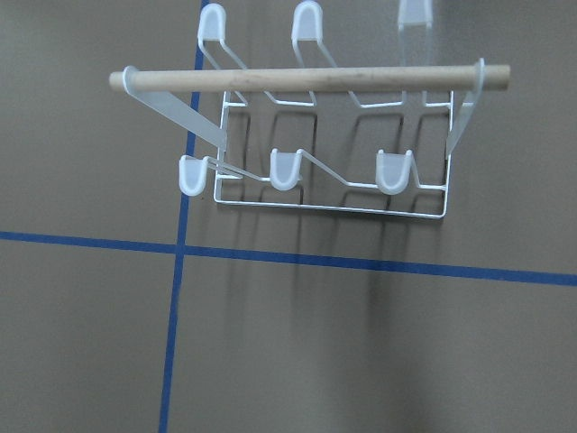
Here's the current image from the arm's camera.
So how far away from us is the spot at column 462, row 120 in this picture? 290 mm.
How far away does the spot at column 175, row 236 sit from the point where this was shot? 452 mm.
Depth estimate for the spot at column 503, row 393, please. 361 mm.
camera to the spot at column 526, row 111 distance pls 377 mm.
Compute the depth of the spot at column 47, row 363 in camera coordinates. 477 mm.
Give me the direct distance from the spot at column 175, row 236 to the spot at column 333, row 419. 243 mm.
